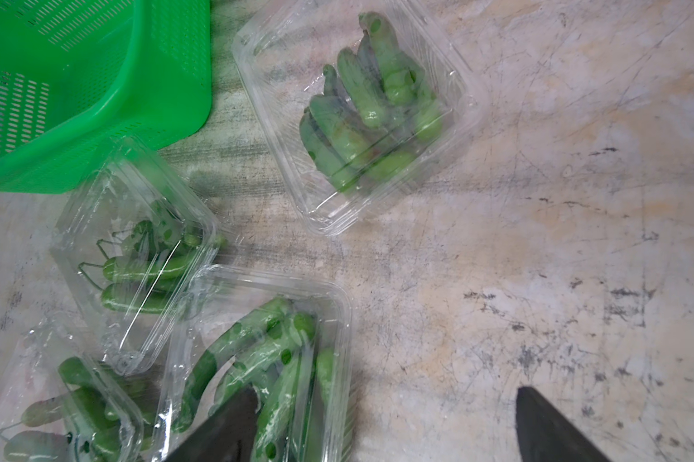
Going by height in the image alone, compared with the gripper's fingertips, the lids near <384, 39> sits higher.
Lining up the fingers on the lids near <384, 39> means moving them 0 centimeters to the left and 11 centimeters up.
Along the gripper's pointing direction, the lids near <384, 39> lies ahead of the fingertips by 20 centimeters.
